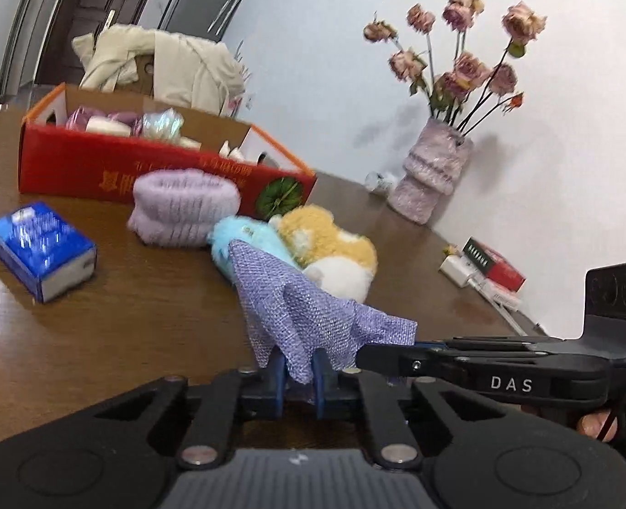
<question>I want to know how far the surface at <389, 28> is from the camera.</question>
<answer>approximately 67.0 centimetres</answer>
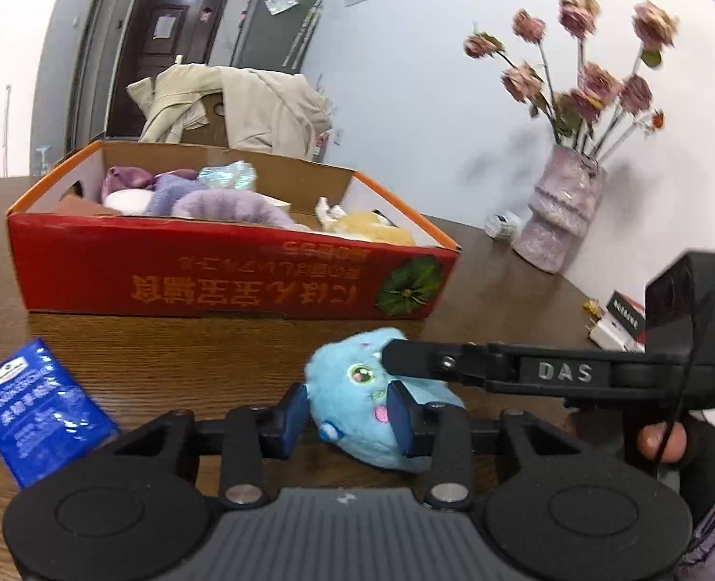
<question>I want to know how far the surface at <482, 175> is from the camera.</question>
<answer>approximately 86.8 centimetres</answer>
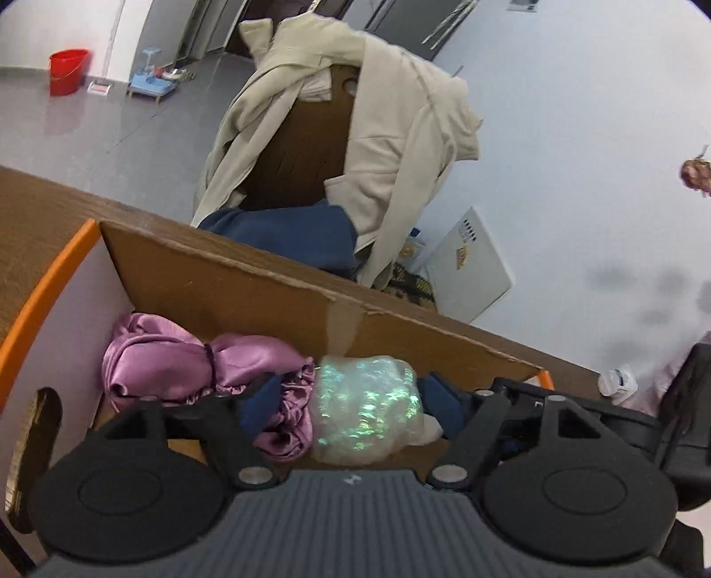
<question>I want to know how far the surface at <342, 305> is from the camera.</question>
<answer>approximately 17.3 centimetres</answer>
